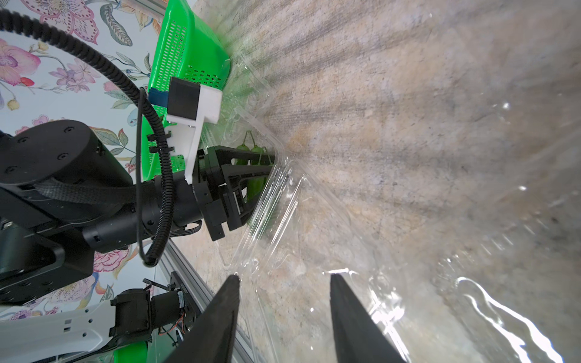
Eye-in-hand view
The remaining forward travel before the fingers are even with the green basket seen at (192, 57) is 33 cm.
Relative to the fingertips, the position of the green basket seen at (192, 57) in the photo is higher.
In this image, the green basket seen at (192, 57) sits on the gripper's left.
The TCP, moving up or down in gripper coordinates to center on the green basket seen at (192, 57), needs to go 10 cm up.
